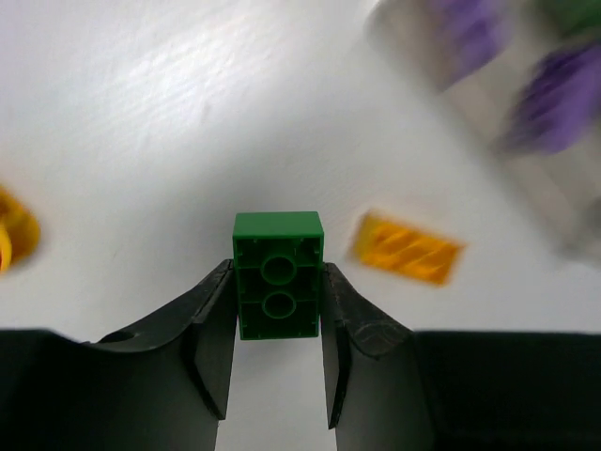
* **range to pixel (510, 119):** 0.229m
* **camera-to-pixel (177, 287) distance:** 0.219m
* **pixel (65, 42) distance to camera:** 0.173m
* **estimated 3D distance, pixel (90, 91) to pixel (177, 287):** 0.114m
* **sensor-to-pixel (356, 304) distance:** 0.097m
